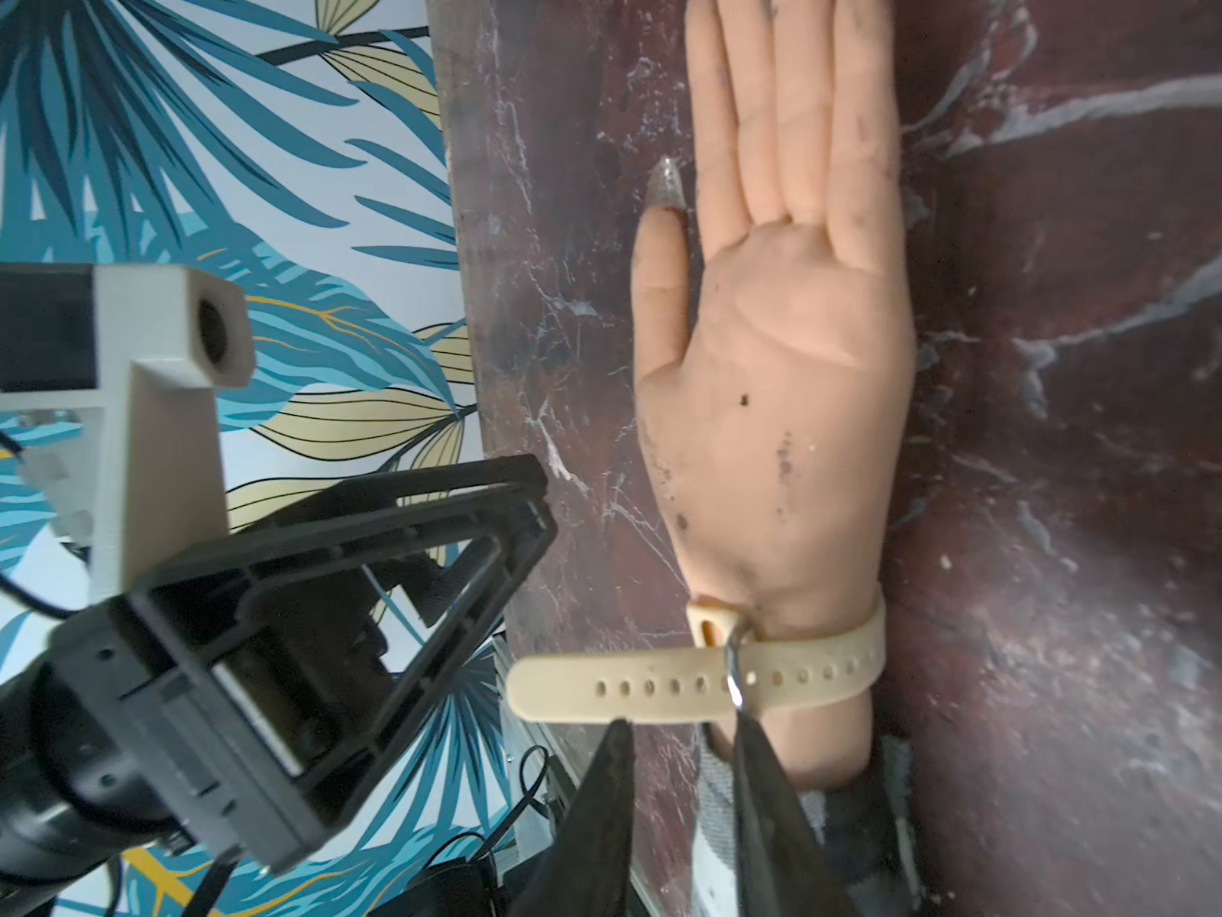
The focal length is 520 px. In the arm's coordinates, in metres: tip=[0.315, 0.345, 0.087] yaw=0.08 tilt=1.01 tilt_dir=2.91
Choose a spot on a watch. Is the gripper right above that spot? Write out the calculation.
Watch: pixel (798, 674)
Spot straight below the gripper: (829, 671)
Offset right in the image ≈ -0.004 m
Offset up in the image ≈ -0.002 m
Image right, in the arm's axes = (cos(yaw), sin(yaw)) = (cos(0.08), sin(0.08)) = (0.997, 0.080)
Image up, in the arm's axes = (-sin(yaw), cos(yaw)) = (-0.080, 0.997)
Move = offset right · image right + offset up · image up = -0.004 · (0.997, 0.080) + (-0.002) · (-0.080, 0.997) = (-0.004, -0.002) m
New position = tip + move = (0.315, 0.345) + (-0.004, -0.002) = (0.311, 0.343) m
Length of the move = √((-0.004)² + (-0.002)²) = 0.004 m
Lined up (within 0.02 m)? 0.004 < 0.02, so yes
